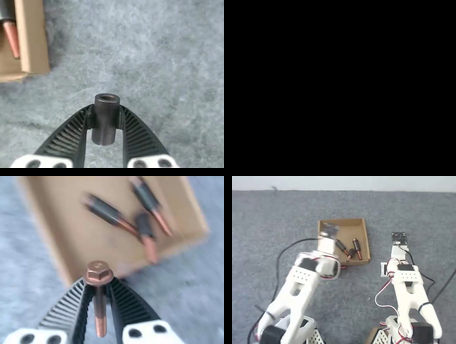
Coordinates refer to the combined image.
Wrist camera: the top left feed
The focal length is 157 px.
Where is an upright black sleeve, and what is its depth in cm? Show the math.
Pixel: (105, 119)
Endpoints: (104, 145), (107, 93)
Span in pixels = sqrt((107 - 104)^2 + (145 - 93)^2) = 52 px
True span ≈ 4.0 cm
Depth = focal length * true span / span in pixels = 157 * 4.0 / 52 = 12.1 cm
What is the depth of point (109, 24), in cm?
15.1
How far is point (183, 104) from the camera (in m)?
0.150
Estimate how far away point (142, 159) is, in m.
0.075
